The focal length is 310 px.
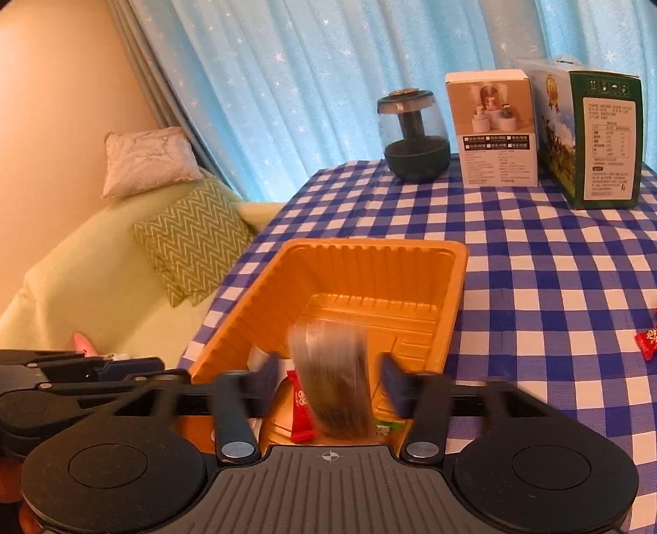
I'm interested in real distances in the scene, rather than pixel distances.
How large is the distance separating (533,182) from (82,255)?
1.365 m

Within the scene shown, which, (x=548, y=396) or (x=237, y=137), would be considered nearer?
(x=548, y=396)

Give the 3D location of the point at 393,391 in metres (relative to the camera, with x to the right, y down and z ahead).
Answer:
(0.020, 0.039, 0.091)

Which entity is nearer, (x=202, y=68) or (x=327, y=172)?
(x=327, y=172)

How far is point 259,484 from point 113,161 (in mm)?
1468

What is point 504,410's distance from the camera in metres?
0.065

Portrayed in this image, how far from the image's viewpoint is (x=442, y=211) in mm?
450

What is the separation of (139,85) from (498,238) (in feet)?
5.565

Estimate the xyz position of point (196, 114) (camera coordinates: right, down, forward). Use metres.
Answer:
(-0.570, -0.665, 1.163)

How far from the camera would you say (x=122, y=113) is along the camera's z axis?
3.856ft

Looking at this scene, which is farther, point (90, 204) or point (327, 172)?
point (90, 204)

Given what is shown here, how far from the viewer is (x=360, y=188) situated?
0.598 meters

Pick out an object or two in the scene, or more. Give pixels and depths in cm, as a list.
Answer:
- blue checked tablecloth (541, 266): 29.7 cm

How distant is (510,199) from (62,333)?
1412 millimetres

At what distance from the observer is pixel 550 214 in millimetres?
355

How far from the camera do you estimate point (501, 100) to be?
36.7cm

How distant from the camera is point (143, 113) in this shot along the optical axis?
4.136ft

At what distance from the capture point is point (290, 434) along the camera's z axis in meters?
0.252
